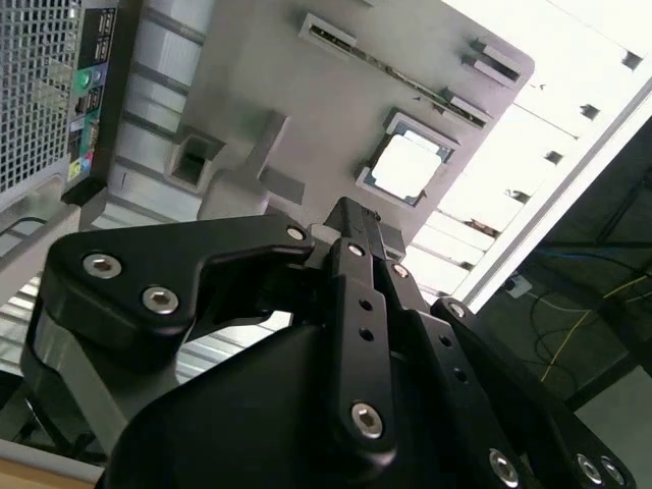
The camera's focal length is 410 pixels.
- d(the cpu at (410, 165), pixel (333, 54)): 9.8 centimetres
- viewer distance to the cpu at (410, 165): 30.9 centimetres
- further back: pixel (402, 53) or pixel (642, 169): pixel (642, 169)
